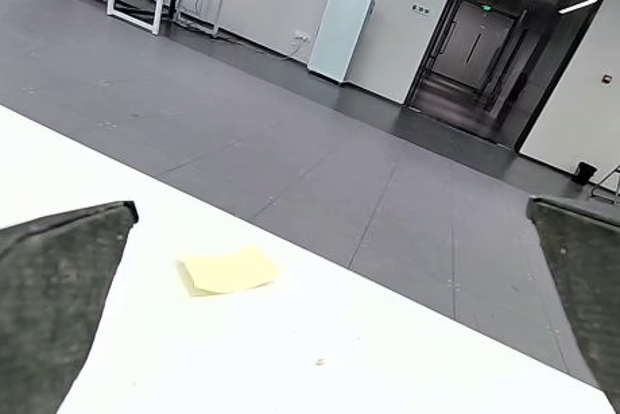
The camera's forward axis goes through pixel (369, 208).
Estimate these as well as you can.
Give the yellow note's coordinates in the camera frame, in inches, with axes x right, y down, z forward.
-4.5, 2.7, 15.0

